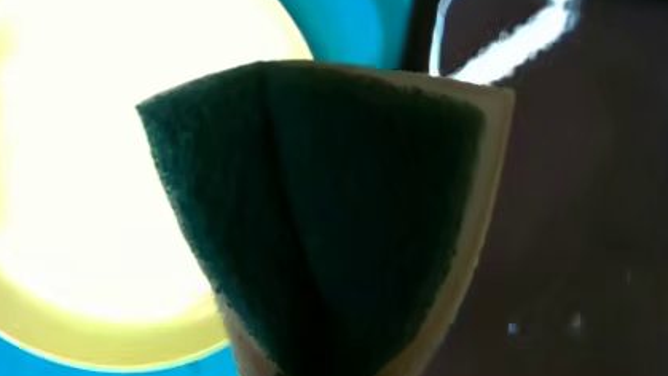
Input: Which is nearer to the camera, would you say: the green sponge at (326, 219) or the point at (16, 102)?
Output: The green sponge at (326, 219)
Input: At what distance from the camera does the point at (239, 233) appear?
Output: 3.3 inches
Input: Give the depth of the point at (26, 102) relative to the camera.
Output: 9.4 inches
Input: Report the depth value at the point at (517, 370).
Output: 8.6 inches
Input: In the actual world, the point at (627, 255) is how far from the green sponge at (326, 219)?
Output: 6.8 inches
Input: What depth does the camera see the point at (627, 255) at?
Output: 8.1 inches
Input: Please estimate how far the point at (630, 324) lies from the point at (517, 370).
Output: 1.9 inches
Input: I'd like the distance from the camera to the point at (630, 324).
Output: 8.3 inches
